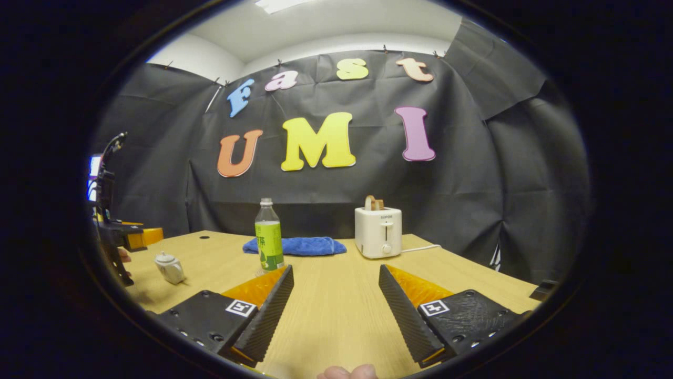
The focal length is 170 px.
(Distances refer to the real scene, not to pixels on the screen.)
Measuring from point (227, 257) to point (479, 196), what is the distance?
1.012m

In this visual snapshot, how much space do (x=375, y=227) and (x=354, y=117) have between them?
0.578 metres

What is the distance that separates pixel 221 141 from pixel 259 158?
389mm

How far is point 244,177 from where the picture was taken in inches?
29.95

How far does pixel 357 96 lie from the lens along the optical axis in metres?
0.733

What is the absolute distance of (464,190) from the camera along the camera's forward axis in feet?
1.888

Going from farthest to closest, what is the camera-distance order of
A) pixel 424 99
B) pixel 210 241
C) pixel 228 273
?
pixel 424 99 → pixel 210 241 → pixel 228 273

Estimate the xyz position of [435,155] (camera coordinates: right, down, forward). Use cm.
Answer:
(40.4, -18.3, 60.2)

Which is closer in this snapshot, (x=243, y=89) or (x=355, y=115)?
(x=355, y=115)

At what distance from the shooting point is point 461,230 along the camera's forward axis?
0.581m

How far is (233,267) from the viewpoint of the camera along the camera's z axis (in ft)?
1.145

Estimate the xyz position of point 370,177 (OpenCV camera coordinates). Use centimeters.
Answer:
(13.2, -7.3, 66.7)

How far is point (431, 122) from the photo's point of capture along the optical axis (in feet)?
1.991

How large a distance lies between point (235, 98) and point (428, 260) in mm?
1552

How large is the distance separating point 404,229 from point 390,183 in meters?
0.235

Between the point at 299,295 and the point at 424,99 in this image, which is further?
the point at 424,99

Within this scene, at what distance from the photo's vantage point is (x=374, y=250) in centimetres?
45.4

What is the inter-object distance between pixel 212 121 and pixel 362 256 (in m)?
1.397

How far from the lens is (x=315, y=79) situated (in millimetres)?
797

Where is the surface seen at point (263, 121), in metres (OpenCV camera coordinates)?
(-0.424, -0.466, 0.808)

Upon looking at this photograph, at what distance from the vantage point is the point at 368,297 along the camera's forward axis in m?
0.255

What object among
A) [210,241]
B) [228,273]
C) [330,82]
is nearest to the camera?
[228,273]

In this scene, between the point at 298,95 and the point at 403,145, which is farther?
the point at 298,95
